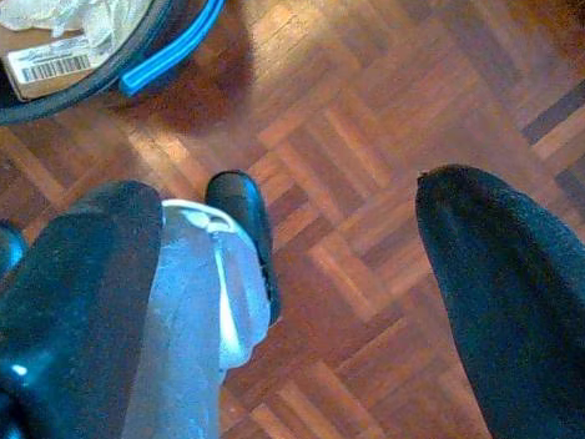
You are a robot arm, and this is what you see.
camera depth of the spot at (80, 1) ... 442 millimetres
lens-to-spot at (292, 167) distance ... 634 millimetres
the spot at (311, 367) distance to camera ... 680 millimetres
the spot at (417, 348) depth estimate ... 676 millimetres
camera range to the spot at (267, 221) ... 632 millimetres
distance from the spot at (307, 164) to the spot at (292, 167) ... 19 millimetres
